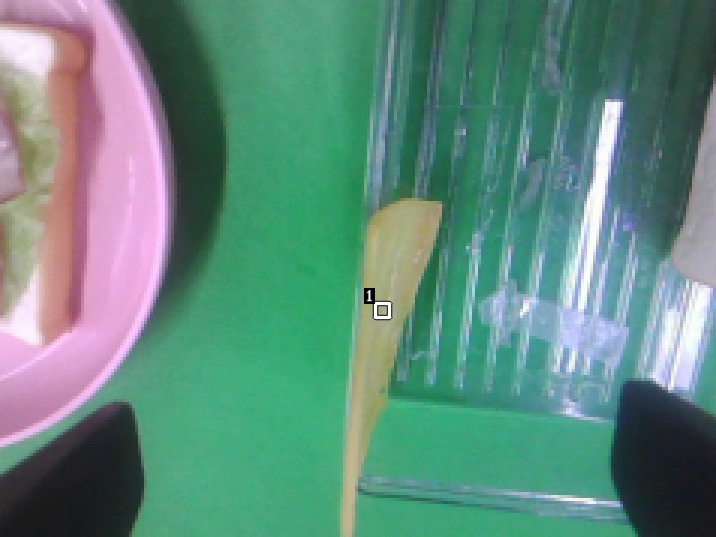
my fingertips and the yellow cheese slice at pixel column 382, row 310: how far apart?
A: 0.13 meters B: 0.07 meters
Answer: B
